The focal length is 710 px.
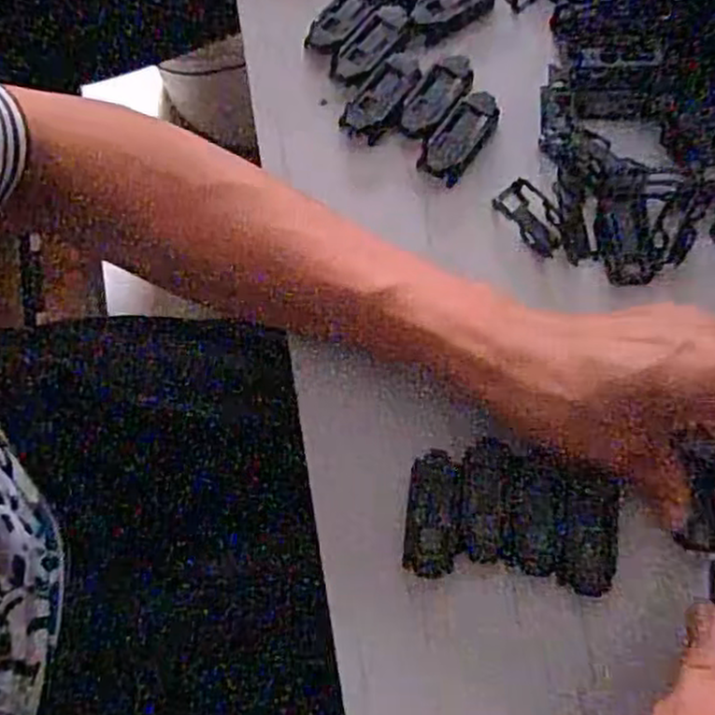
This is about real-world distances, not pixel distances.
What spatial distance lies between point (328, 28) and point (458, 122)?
0.288 ft

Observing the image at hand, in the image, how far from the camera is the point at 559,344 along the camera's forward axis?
274mm

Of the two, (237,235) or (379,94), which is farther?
(379,94)

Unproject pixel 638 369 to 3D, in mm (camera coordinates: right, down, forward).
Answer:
(103, 4, 260)

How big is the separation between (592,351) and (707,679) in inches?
4.72

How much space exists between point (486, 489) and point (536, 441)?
0.030 m

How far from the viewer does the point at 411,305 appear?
282mm

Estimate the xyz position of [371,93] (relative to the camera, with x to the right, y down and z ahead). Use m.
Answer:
(0.007, -0.135, 0.356)

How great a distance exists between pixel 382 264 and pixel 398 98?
0.357ft

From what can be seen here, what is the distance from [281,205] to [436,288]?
0.238 ft

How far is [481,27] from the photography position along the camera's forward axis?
365mm

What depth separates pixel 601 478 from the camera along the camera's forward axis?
29.7 centimetres

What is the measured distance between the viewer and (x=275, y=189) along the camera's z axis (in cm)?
29.7

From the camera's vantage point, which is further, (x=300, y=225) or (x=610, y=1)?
(x=610, y=1)

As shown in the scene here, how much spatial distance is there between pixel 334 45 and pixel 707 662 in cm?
32.1

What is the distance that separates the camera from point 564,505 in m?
0.302

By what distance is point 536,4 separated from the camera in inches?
14.55

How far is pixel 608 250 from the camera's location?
1.111ft

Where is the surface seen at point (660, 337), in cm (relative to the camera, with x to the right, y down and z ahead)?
(11.3, -0.8, 26.4)

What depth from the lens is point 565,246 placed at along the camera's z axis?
0.341m

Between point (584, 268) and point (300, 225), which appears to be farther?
point (584, 268)
